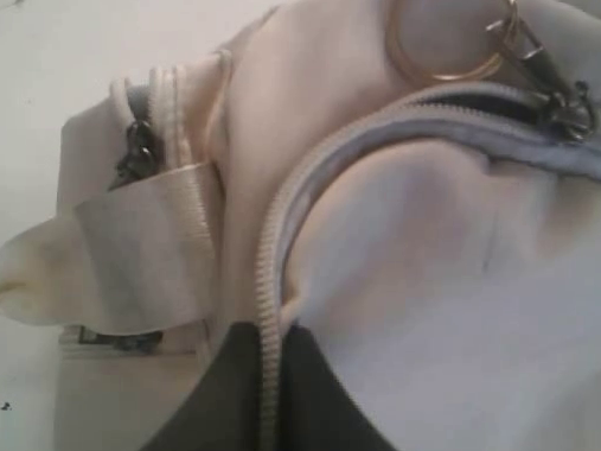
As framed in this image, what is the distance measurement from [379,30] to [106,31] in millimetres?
217

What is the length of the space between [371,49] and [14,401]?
0.210 metres

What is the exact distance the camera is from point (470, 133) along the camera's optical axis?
0.453ft

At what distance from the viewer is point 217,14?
1.070ft

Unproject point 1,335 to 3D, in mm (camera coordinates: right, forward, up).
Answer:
(-129, 250, -47)

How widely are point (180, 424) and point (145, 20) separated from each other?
27.8 centimetres

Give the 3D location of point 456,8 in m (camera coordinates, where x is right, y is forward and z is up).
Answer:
(0.035, 0.134, 0.049)

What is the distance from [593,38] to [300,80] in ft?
0.231

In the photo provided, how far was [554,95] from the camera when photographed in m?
0.142

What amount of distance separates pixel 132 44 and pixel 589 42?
0.766ft

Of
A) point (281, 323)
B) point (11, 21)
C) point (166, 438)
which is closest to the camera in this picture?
point (166, 438)

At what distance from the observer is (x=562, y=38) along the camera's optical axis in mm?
140

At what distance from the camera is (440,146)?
135mm

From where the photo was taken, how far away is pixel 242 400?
0.087m

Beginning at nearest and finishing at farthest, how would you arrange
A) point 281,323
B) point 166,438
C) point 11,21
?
point 166,438 < point 281,323 < point 11,21

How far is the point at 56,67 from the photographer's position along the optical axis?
29.0 centimetres

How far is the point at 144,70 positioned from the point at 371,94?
0.206m

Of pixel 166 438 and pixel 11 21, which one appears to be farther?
pixel 11 21

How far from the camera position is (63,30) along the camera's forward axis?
0.296 metres

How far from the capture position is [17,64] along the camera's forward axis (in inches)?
11.20

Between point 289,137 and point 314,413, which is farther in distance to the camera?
point 289,137

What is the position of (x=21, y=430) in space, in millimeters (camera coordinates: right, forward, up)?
(-116, 243, -85)
